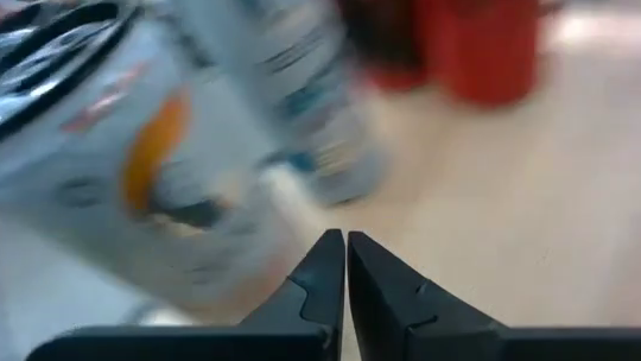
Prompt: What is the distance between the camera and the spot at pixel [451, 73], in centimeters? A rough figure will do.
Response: 22 cm

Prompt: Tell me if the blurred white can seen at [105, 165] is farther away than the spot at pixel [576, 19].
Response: No

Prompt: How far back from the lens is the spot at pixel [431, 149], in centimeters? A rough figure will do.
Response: 23 cm

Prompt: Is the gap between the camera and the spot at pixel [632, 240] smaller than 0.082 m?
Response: No

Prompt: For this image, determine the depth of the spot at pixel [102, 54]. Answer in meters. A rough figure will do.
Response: 0.10 m

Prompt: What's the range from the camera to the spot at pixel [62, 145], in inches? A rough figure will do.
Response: 4 in

